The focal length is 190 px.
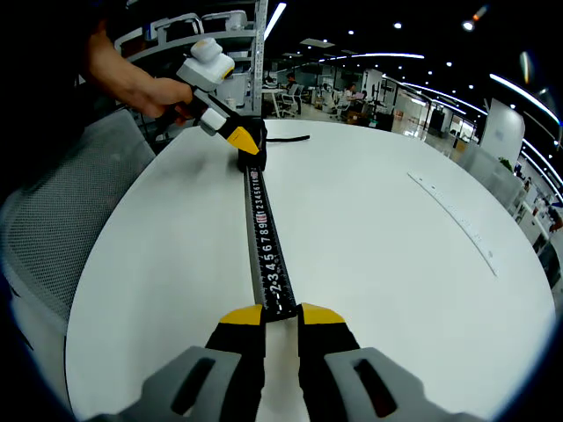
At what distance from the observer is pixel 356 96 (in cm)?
396.0

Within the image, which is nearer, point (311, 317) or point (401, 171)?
point (311, 317)

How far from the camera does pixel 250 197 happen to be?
8.85 inches

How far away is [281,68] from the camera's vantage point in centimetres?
438.6

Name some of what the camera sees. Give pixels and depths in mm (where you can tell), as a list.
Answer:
- grey mesh chair (62,229)
- case (254,139): 266 mm
- blade (263,237): 175 mm

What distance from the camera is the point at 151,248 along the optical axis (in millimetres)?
165

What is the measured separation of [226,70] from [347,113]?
4.90 m

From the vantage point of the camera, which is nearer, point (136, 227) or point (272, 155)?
point (136, 227)

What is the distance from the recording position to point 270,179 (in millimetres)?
279

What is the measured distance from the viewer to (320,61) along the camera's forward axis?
14.152 feet

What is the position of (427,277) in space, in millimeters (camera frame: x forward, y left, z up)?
(154, -159, -66)

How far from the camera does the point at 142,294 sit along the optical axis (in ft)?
0.41

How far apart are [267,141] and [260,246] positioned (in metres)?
0.32

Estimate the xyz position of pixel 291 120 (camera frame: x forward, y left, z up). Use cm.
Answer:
(62.7, -2.9, 36.2)

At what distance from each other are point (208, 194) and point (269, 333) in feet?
0.64

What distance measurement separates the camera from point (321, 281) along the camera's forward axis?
0.507ft

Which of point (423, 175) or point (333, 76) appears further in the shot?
point (333, 76)

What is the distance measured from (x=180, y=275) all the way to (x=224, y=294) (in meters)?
0.05
